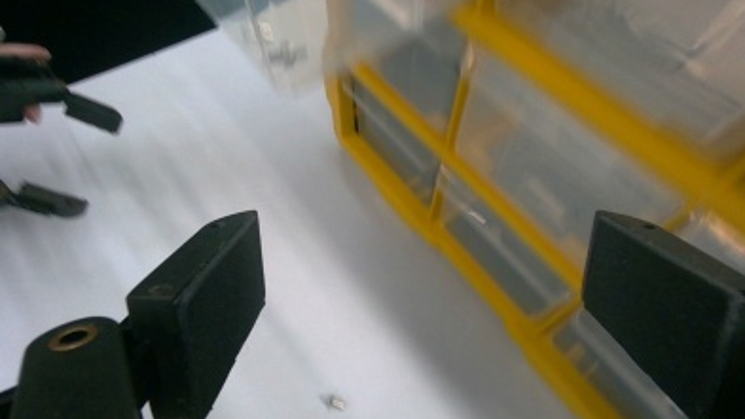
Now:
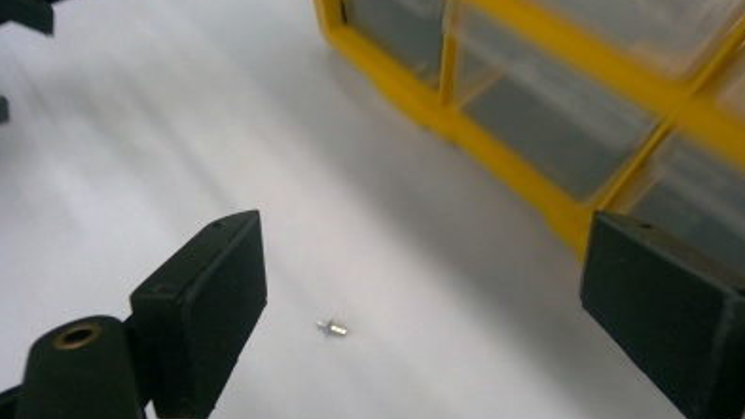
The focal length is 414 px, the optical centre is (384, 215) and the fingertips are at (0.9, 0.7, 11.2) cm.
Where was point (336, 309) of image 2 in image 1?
[337, 385]
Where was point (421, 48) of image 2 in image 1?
[416, 165]
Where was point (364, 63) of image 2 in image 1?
[370, 169]
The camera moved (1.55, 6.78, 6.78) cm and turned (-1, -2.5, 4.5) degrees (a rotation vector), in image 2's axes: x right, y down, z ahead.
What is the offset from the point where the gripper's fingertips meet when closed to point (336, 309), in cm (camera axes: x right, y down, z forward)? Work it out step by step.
In image 1: (337, 385)
Lens distortion: small
With the camera's turn undone = (337, 385) rotated by (1, 2.5, -4.5) degrees = (369, 378)
Shift in y = 378 - 309 = 69 px
Pixels from centre = 378 - 215 = 163 px
Depth = (focal length * move down - pixels from centre * move ahead) / shift = (414 * 6.78 - 163 * 6.78) / 69 = (2806.92 - 1105.14) / 69 = 1701.78 / 69 = 24.7 cm
Right of the camera = (x - centre x) * depth / focal length = (336 - 384) * 24.7 / 414 = -2.9 cm
Down from the camera = (y - centre y) * depth / focal length = (309 - 215) * 24.7 / 414 = 5.6 cm
Offset = (right, down, depth) - fingertips = (-2.9, 5.6, 24.7) - (0.9, 0.7, 11.2) = (-3.8, 4.9, 13.5) cm
Would closing now pinch that exact spot? no
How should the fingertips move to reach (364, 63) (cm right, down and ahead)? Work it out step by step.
In image 1: (370, 169)
Lens distortion: small
With the camera's turn undone = (370, 169) rotated by (1, 2.5, -4.5) degrees = (384, 162)
Shift in y = 162 - 63 = 99 px
Pixels from centre = 162 - 215 = -53 px
Depth = (focal length * move down - pixels from centre * move ahead) / shift = (414 * 6.78 - (-53) * 6.78) / 99 = (2806.92 - (-359.34)) / 99 = 3166.26 / 99 = 32.0 cm
Right of the camera = (x - centre x) * depth / focal length = (364 - 384) * 32.0 / 414 = -1.5 cm
Down from the camera = (y - centre y) * depth / focal length = (63 - 215) * 32.0 / 414 = -11.7 cm
Offset = (right, down, depth) - fingertips = (-1.5, -11.7, 32.0) - (0.9, 0.7, 11.2) = (-2.4, -12.4, 20.8) cm
Would closing now pinch that exact spot? no
